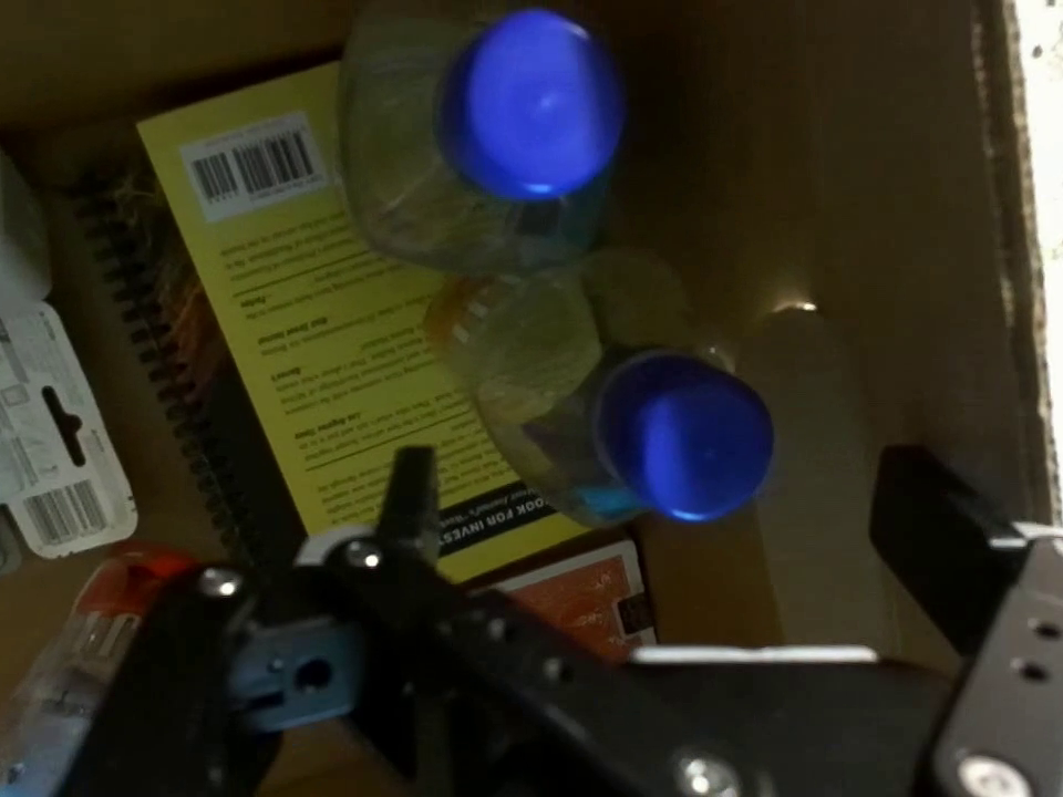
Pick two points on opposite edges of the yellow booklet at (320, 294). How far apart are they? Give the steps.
Physical span ≈ 20.9 cm
Opposite edges: (216, 98), (470, 577)
Apparent span = √((470 - 216)² + (577 - 98)²) = 542 px
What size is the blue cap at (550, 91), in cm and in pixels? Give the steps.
Physical span ≈ 3.0 cm
Opposite edges: (466, 176), (598, 44)
Apparent span = √((598 - 466)² + (176 - 44)²) = 187 px
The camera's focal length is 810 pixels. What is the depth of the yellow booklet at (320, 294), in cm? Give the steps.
Distance from the camera = focal length × physical span / apparent span = 810 × 20.9 / 542 = 31.2 cm
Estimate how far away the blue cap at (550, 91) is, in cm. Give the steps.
Distance from the camera = focal length × physical span / apparent span = 810 × 3.0 / 187 = 13.0 cm
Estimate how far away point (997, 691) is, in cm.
8.2
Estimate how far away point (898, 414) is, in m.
0.153
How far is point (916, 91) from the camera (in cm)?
12.2
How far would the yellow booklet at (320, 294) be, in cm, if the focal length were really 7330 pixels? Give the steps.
Distance from the camera = focal length × physical span / apparent span = 7330 × 20.9 / 542 = 282.7 cm
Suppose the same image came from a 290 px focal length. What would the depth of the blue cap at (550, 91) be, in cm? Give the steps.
Distance from the camera = focal length × physical span / apparent span = 290 × 3.0 / 187 = 4.7 cm
